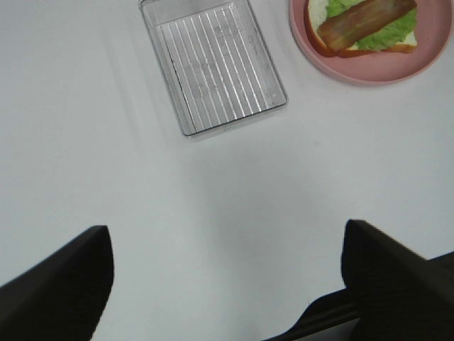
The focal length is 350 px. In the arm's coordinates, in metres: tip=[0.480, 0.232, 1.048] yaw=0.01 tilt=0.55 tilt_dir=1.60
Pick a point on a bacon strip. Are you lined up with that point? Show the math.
Bacon strip: pixel (366, 18)
Where the gripper would land: (222, 228)
Error right in the picture ≈ 0.180 m
Error up in the picture ≈ 0.266 m
Picture right, in the arm's axes = (cos(yaw), sin(yaw)) = (cos(0.01), sin(0.01)) = (1.000, 0.010)
Picture up, in the arm's axes = (-sin(yaw), cos(yaw)) = (-0.010, 1.000)
Move = error right * picture right + error up * picture up = 0.180 * (1.000, 0.010) + 0.266 * (-0.010, 1.000) = (0.177, 0.268) m
Target = tip + move = (0.480, 0.232) + (0.177, 0.268) = (0.657, 0.500) m
Length of the move = sqrt(0.177^2 + 0.268^2) = 0.321 m
Lined up (within 0.02 m)? 0.321 >= 0.02, so no
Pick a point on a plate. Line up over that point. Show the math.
Plate: pixel (380, 67)
Where the gripper would land: (222, 228)
Error right in the picture ≈ 0.205 m
Error up in the picture ≈ 0.210 m
Picture right, in the arm's axes = (cos(yaw), sin(yaw)) = (cos(0.01), sin(0.01)) = (1.000, 0.010)
Picture up, in the arm's axes = (-sin(yaw), cos(yaw)) = (-0.010, 1.000)
Move = error right * picture right + error up * picture up = 0.205 * (1.000, 0.010) + 0.210 * (-0.010, 1.000) = (0.203, 0.212) m
Target = tip + move = (0.480, 0.232) + (0.203, 0.212) = (0.683, 0.444) m
Length of the move = sqrt(0.203^2 + 0.212^2) = 0.294 m
Lined up to begin with (within 0.02 m)? 0.294 >= 0.02, so no
